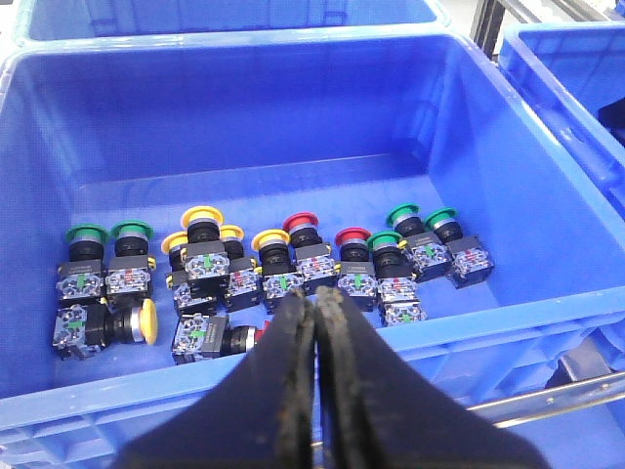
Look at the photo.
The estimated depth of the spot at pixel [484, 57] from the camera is 0.459m.
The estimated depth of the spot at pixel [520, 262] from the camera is 0.423m.
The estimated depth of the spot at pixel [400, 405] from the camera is 0.064m.
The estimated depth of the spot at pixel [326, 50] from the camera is 0.464m.
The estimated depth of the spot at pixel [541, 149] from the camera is 0.381m.
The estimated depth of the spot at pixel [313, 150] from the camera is 0.562m.
